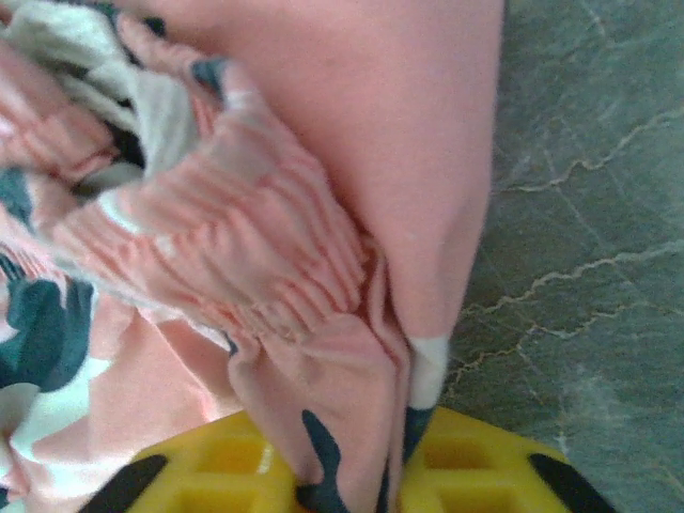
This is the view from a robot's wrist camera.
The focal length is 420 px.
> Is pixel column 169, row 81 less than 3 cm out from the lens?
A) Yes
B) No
B) No
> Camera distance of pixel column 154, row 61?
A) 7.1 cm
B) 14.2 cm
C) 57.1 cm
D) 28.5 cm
A) 7.1 cm
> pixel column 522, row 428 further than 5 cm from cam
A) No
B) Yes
B) Yes
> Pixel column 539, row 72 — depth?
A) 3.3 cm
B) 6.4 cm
B) 6.4 cm
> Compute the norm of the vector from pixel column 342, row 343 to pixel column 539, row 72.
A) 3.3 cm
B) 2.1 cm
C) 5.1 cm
C) 5.1 cm
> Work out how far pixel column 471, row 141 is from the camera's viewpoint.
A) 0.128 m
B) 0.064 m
B) 0.064 m
